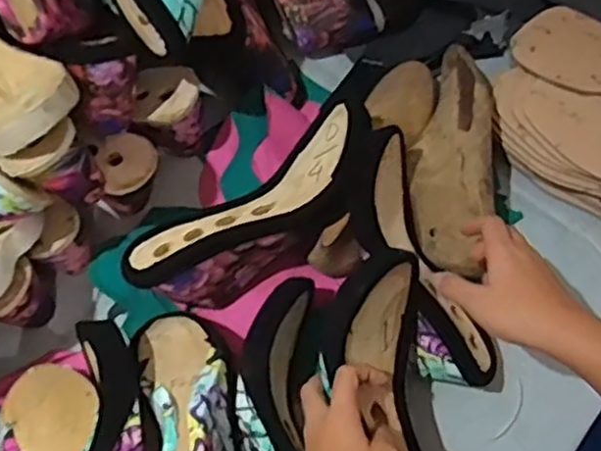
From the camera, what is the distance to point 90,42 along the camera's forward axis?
0.59 m

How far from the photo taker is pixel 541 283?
46.2 centimetres

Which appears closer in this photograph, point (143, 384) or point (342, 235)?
point (143, 384)

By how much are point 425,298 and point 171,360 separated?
0.21m

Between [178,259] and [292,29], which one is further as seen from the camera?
[292,29]

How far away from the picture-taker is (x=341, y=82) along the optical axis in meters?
0.74

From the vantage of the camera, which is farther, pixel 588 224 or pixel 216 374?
pixel 588 224

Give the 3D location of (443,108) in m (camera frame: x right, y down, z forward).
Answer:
(0.140, -0.114, 0.672)

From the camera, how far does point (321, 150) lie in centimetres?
62.0

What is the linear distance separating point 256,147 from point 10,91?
230 millimetres

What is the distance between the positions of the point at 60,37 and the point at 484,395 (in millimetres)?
457

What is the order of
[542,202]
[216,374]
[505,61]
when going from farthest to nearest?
[505,61], [542,202], [216,374]

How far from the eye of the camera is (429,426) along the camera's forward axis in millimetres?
583

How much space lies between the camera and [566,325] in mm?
439

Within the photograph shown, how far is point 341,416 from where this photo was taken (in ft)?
1.51

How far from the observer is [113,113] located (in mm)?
622

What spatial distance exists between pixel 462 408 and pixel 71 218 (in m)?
0.38

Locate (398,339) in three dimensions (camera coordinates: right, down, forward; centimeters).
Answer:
(7.9, 9.2, 54.0)

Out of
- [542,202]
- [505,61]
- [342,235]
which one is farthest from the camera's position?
[505,61]

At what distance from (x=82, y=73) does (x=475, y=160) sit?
1.115ft

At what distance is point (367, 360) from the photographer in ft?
1.69

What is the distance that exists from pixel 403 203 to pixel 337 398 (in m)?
0.21

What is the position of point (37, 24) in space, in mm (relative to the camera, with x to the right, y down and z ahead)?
(-198, -152, 566)
